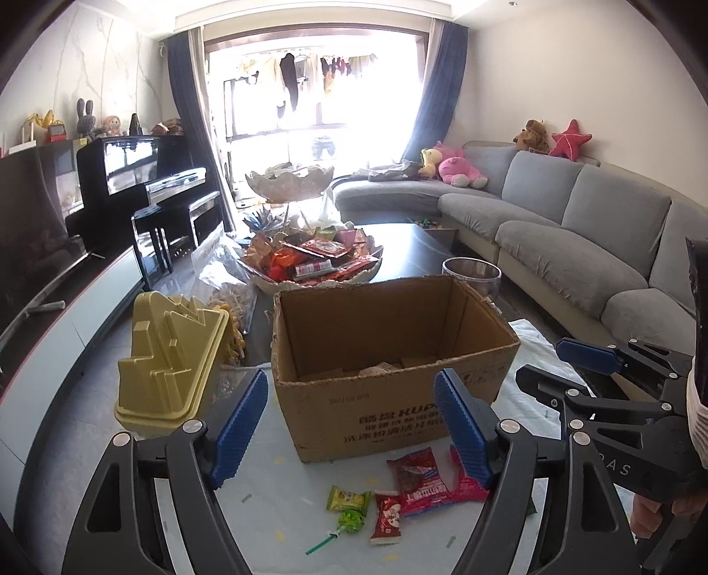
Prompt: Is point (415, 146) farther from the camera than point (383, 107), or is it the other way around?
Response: Point (383, 107)

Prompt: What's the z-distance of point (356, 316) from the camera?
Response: 0.35 m

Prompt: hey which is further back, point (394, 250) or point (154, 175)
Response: Point (154, 175)

